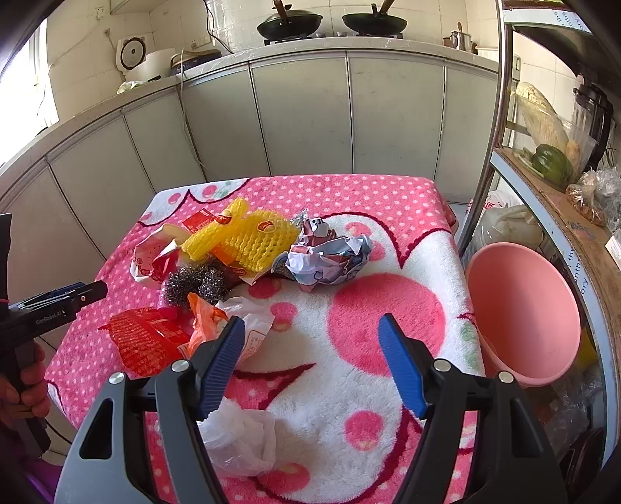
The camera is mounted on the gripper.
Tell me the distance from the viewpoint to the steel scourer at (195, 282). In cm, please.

Looks like 22 cm.

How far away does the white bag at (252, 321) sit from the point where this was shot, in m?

The camera is 0.18 m from the white bag at (252, 321).

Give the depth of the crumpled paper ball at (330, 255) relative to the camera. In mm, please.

201 mm or so.

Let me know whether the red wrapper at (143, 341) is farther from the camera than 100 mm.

Yes

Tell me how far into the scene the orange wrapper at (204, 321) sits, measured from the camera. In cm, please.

I'd estimate 15 cm.

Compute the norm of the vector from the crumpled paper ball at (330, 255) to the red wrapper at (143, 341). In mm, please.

Somewhere around 171 mm.

